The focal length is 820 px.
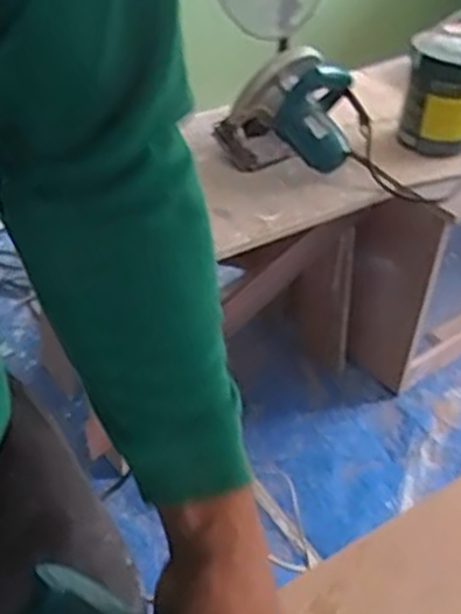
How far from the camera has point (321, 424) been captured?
6.168ft

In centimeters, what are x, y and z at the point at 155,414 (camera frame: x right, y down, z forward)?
(-4.0, 5.9, 44.4)

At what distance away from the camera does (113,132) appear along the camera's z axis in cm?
39.7

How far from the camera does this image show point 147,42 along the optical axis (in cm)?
37.8

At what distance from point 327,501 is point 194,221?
1.32 meters

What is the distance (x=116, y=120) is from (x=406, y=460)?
1.50 meters

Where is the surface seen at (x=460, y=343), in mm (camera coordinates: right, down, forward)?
(600, 96, 2106)

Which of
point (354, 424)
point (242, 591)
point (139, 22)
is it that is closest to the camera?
point (139, 22)

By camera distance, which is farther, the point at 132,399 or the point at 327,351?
the point at 327,351

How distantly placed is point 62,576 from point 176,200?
9.26 inches

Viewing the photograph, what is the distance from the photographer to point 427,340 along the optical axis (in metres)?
2.08

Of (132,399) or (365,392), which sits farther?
(365,392)

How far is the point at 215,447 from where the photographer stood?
1.462ft

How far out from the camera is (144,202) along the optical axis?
1.422 ft

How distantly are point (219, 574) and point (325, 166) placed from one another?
1222 millimetres

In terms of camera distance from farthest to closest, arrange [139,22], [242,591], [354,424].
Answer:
[354,424], [242,591], [139,22]

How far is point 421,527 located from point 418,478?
890 mm

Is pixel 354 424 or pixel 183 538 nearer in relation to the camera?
pixel 183 538

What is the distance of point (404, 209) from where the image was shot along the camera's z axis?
64.41 inches

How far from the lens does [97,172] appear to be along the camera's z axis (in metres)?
0.41

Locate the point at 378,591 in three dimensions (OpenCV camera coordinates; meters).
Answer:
(0.146, 0.280, 0.784)

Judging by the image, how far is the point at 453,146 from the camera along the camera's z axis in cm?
173.8

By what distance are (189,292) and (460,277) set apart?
6.382ft
